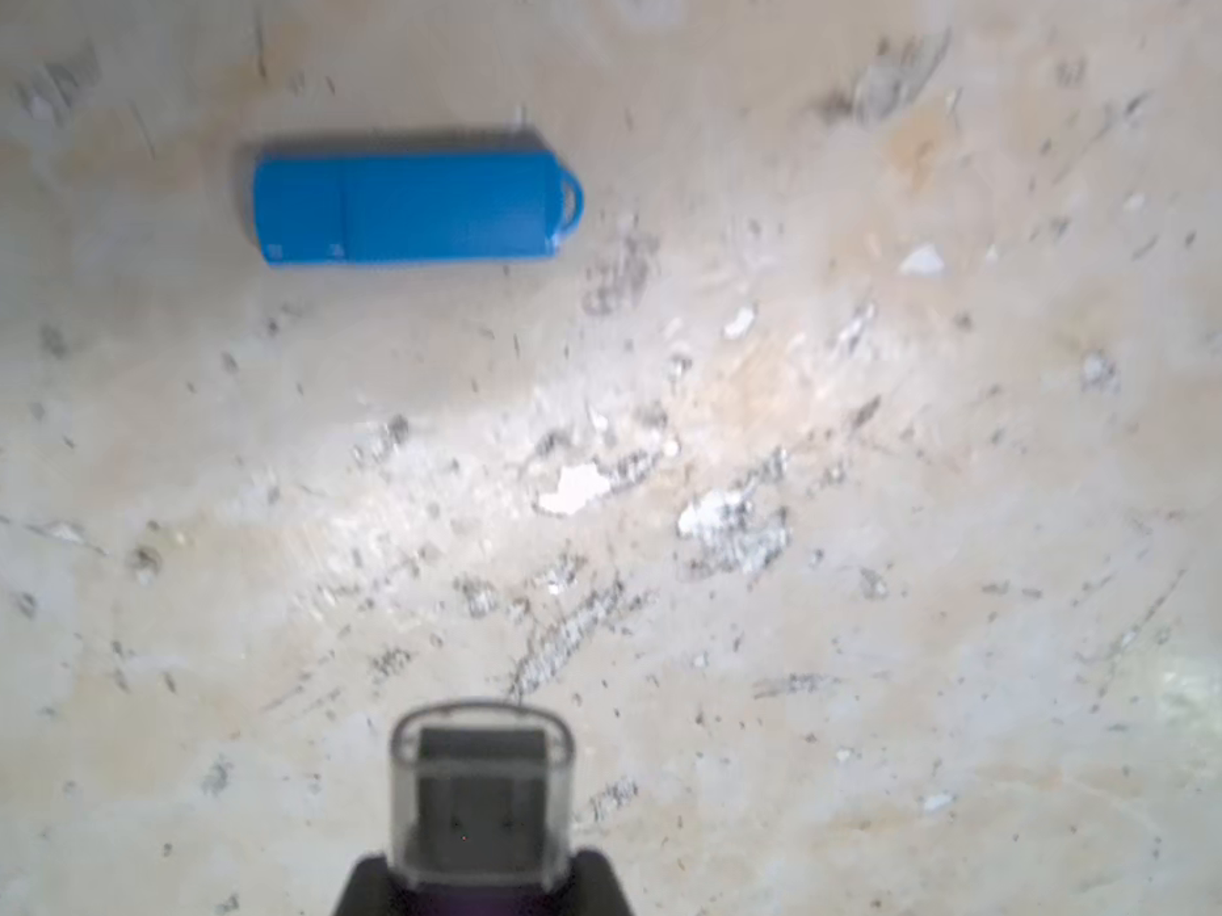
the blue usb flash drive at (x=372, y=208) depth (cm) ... 14
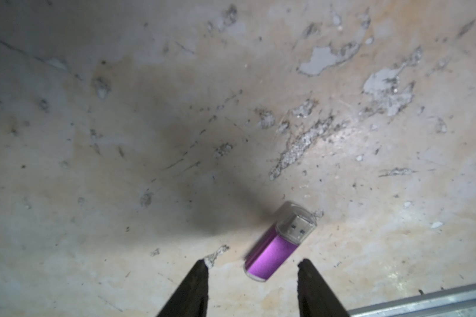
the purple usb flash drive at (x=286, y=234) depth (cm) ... 11
